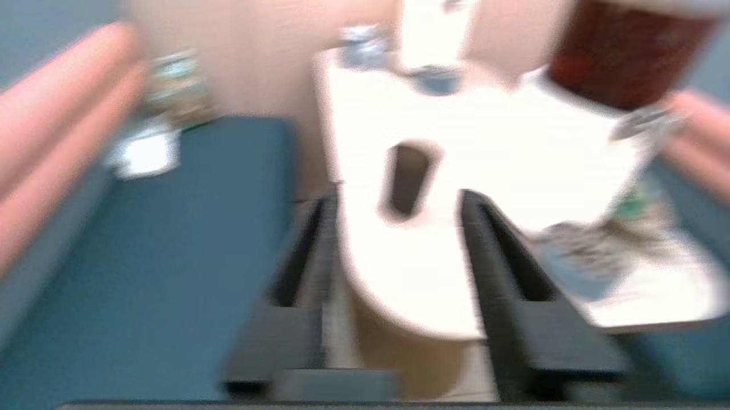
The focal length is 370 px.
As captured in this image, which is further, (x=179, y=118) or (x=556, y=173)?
(x=179, y=118)

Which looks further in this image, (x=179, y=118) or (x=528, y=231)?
(x=179, y=118)

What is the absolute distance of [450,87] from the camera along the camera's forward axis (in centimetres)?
111.4

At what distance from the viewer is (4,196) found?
674mm

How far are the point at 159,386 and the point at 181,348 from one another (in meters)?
0.069

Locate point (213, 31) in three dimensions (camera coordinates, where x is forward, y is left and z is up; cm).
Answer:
(117.3, 49.2, 57.9)

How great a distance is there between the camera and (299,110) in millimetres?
1367

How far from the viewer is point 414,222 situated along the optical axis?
0.641 metres

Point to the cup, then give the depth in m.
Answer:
(405, 180), 0.585 m

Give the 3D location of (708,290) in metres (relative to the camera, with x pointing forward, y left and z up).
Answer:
(0.613, -0.568, -0.131)

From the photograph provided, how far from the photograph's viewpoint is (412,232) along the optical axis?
2.039ft

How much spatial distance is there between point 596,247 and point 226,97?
1225mm

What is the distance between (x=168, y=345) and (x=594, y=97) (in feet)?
2.564

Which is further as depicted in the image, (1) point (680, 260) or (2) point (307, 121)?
(2) point (307, 121)

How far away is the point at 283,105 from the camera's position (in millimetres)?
1349

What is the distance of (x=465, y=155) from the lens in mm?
845

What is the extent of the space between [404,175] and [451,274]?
6.57 inches

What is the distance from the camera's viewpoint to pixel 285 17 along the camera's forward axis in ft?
3.818
